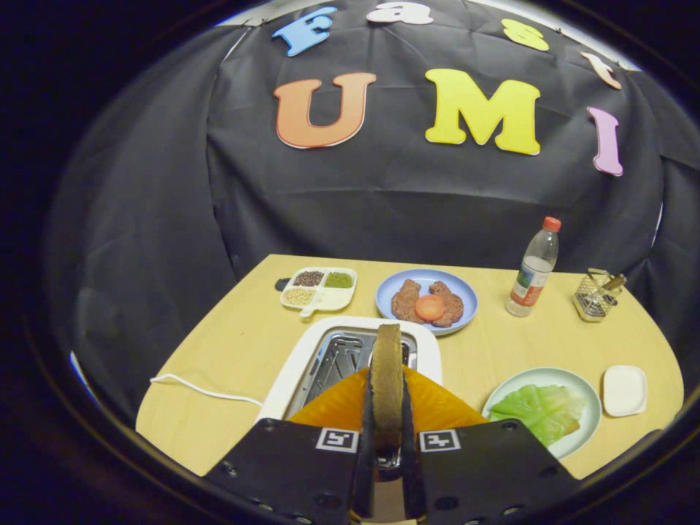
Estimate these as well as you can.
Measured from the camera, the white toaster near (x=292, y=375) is 15 cm away.
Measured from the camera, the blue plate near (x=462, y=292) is 47 cm away.
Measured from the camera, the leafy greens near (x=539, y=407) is 17 cm away.
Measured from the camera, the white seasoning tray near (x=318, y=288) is 52 cm away.
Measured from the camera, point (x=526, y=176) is 51 cm away.
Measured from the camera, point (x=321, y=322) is 21 cm away.
